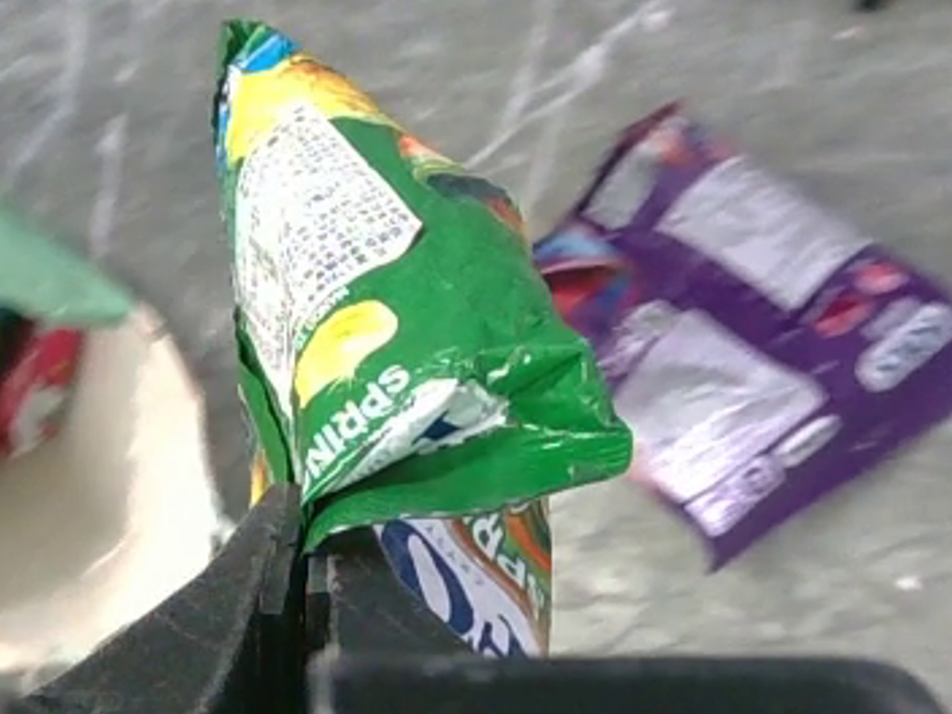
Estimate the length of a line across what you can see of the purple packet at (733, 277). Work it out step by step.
True size ≈ 16.1 cm
Edge pixels: (633, 125), (862, 472)
Size in pixels = √((862 - 633)² + (472 - 125)²) = 416 px
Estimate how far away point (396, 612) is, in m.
0.10
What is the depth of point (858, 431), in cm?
35.7
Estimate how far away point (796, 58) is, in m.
0.43
